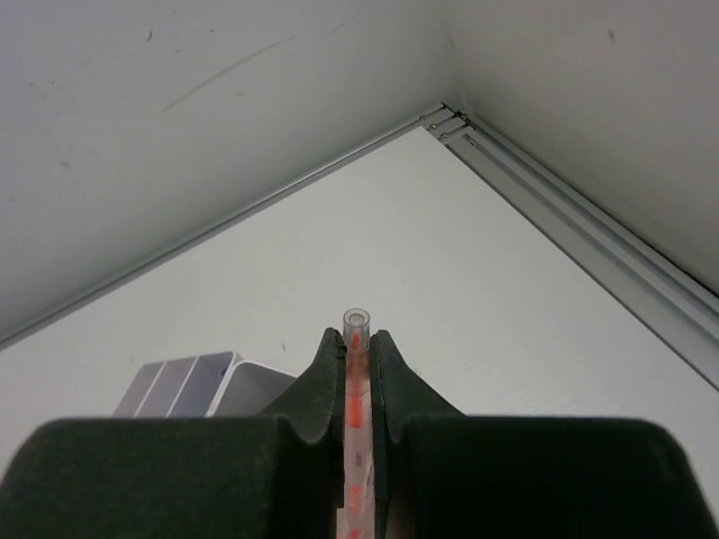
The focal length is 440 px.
Measured from the camera, the surface at (x=92, y=20) is 17.5 inches away.
The camera depth at the surface at (x=243, y=299) is 19.1 inches.
The distance between the lens and the surface at (x=397, y=154) is 22.1 inches.
The real-world distance between the surface at (x=397, y=154) and the surface at (x=436, y=386) is approximately 12.4 inches.
For the surface at (x=102, y=270) versus the surface at (x=436, y=386), the deeper object is the surface at (x=102, y=270).
